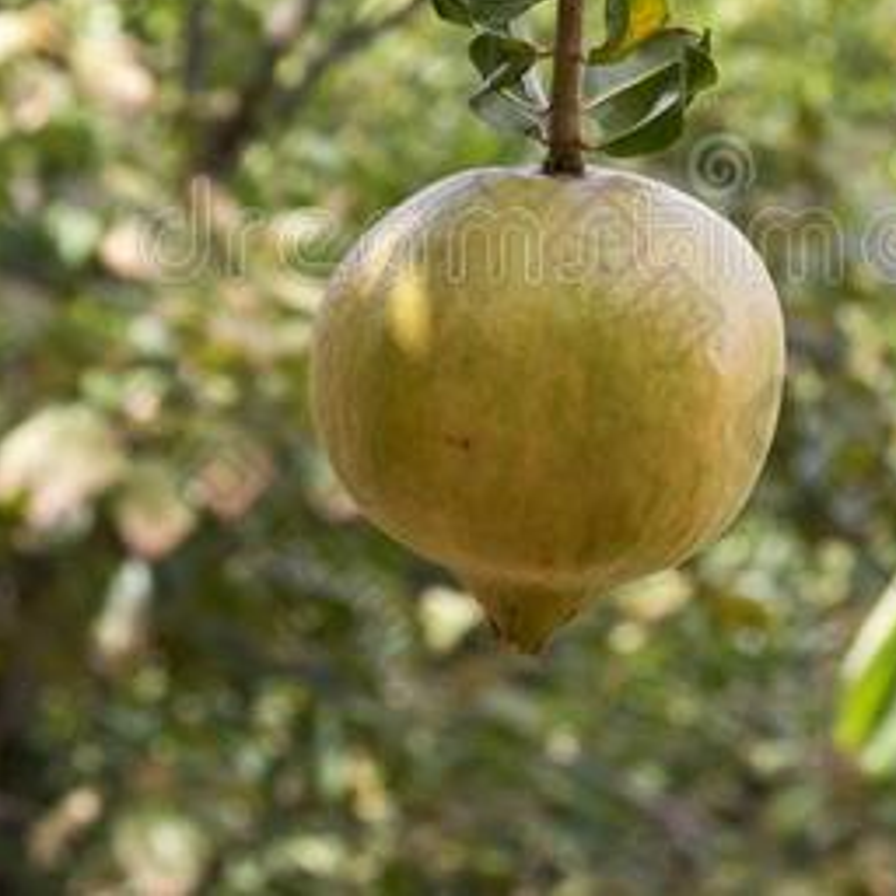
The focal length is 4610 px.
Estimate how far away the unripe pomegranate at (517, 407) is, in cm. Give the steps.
Endpoints: (538, 170), (538, 650)
Actual size ≈ 7.3 cm
Size in pixels = 650 - 170 = 480 px
Depth = focal length × actual size / size in pixels = 4610 × 7.3 / 480 = 70.1 cm
